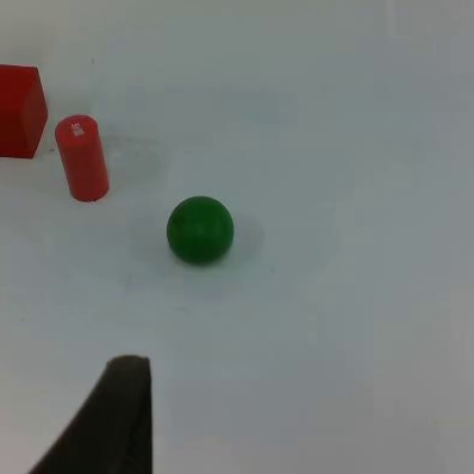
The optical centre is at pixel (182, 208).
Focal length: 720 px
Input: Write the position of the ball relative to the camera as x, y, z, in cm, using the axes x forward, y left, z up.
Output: (44.4, -1.1, -1.0)
